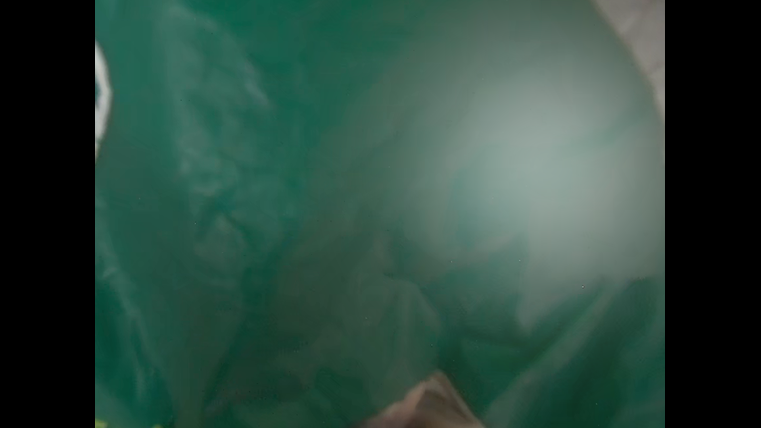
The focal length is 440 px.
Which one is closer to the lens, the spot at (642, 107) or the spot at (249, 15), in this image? the spot at (249, 15)
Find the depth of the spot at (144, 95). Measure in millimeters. about 58 millimetres
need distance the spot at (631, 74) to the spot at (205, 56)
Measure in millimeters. about 71 millimetres
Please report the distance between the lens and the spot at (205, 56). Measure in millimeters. about 60 millimetres
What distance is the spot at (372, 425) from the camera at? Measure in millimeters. about 86 millimetres
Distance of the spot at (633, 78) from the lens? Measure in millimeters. about 86 millimetres
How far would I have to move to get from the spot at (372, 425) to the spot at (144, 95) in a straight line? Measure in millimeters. about 68 millimetres
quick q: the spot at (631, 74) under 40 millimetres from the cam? no
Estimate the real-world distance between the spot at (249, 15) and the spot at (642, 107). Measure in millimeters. about 69 millimetres
